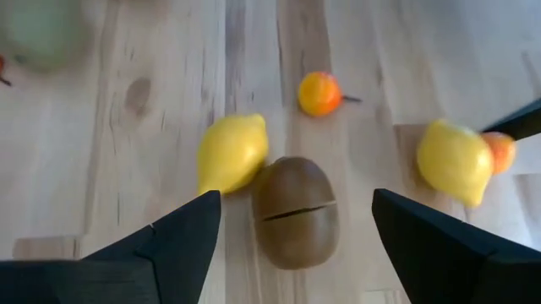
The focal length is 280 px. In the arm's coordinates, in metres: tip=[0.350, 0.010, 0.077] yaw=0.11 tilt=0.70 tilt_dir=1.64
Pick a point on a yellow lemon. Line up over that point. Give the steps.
Yellow lemon: at (231, 152)
Going straight down, the gripper lands at: (293, 212)
Gap right in the picture ≈ -0.036 m
Gap up in the picture ≈ 0.035 m
Picture right, in the arm's axes = (cos(yaw), sin(yaw)) = (cos(0.11), sin(0.11)) = (0.994, 0.110)
Picture up, in the arm's axes = (-sin(yaw), cos(yaw)) = (-0.110, 0.994)
Move = gap right * picture right + gap up * picture up = -0.036 * (0.994, 0.110) + 0.035 * (-0.110, 0.994) = (-0.040, 0.031) m
Target = tip + move = (0.350, 0.010) + (-0.040, 0.031) = (0.310, 0.041) m
Length of the move = sqrt((-0.040)^2 + 0.031^2) = 0.051 m
Lined up to begin with (within 0.02 m)? 0.051 >= 0.02, so no
